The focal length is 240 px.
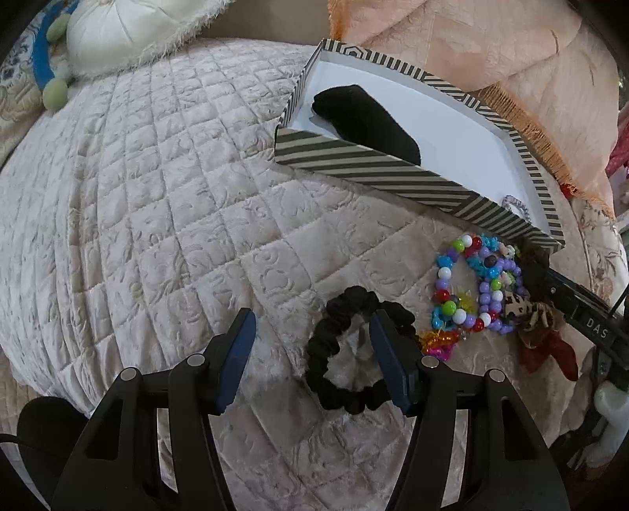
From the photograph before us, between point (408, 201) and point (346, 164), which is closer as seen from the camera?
point (346, 164)

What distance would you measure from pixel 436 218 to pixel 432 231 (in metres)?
0.01

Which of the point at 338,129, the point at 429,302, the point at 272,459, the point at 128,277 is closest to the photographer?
the point at 272,459

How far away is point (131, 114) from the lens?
17.0 centimetres

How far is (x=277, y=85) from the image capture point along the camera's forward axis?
21.3 cm

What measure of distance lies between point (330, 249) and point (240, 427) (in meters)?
0.11

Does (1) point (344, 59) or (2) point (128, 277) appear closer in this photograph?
(2) point (128, 277)

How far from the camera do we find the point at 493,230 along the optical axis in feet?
0.58

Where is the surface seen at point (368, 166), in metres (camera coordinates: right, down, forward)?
(0.038, -0.061, 0.149)

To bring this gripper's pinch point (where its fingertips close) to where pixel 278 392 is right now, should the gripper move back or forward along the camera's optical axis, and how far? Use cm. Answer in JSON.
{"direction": "back", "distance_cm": 2.3}

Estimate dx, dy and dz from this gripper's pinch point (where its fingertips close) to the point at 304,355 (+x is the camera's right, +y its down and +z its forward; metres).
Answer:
(-0.003, 0.015, -0.013)

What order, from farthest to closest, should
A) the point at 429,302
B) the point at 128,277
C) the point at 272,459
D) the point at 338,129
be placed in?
the point at 338,129
the point at 429,302
the point at 128,277
the point at 272,459

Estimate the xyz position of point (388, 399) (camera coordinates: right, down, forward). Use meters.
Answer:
(0.038, 0.069, 0.100)

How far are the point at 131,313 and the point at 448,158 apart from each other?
0.29 meters

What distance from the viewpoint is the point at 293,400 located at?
0.11m

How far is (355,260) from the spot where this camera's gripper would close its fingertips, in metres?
0.05

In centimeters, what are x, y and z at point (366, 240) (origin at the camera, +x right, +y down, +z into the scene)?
(3.5, -1.1, 15.3)

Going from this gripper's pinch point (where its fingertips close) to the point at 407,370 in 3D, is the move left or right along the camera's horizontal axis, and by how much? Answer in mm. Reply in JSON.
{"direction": "right", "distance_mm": 33}

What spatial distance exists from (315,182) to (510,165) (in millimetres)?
314

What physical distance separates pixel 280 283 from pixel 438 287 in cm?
10.3

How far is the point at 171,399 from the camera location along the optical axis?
0.06 meters

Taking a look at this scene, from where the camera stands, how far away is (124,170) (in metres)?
0.14

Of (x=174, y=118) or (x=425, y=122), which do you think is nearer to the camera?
(x=174, y=118)

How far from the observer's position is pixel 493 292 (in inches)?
5.58

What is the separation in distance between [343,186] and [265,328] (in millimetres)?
110

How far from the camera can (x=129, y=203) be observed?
0.13m

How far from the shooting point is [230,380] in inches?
3.02
